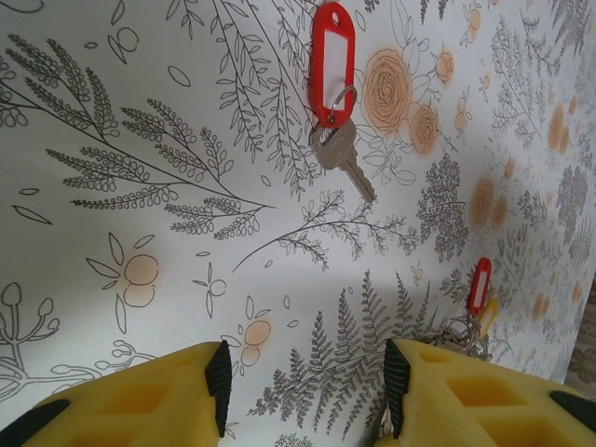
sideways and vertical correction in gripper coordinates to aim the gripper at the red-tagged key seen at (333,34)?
You'd move 0.4 in right and 3.0 in up.
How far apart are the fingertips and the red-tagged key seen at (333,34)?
It measures 4.8 in.
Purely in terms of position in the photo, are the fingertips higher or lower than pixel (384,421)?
The fingertips are higher in the photo.
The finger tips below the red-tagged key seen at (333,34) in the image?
Yes.
